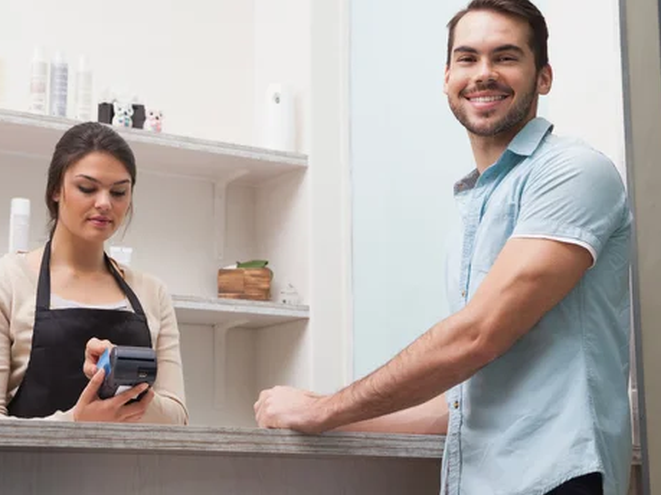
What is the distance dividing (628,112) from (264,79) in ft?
6.13

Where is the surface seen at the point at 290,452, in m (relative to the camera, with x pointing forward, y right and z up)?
(1.54, -0.06, -0.29)

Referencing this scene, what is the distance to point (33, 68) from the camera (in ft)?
10.1

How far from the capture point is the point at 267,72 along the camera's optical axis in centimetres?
363

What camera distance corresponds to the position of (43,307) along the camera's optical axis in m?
2.31

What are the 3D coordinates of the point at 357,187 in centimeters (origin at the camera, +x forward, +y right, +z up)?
(333, 8, 18)

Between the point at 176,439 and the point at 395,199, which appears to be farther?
the point at 395,199

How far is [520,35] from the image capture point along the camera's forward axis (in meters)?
1.74

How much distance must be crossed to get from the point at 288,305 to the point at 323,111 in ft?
2.02

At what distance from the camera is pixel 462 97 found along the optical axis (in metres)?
1.73

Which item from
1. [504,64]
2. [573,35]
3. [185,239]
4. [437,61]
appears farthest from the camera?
[185,239]

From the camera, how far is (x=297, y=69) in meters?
3.46

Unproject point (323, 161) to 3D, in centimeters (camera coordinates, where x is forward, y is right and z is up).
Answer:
(338, -2, 27)

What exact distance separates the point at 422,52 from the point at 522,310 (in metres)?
1.71

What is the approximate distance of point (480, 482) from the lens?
1.51 metres

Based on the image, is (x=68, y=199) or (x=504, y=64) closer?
(x=504, y=64)

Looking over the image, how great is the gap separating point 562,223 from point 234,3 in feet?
8.12

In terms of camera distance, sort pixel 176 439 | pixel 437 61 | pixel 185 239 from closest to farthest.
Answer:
pixel 176 439 → pixel 437 61 → pixel 185 239

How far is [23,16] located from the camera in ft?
10.8

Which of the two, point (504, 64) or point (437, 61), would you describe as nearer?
point (504, 64)

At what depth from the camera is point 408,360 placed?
58.8 inches

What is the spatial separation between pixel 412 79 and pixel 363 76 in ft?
1.03

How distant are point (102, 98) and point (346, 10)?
0.82 metres
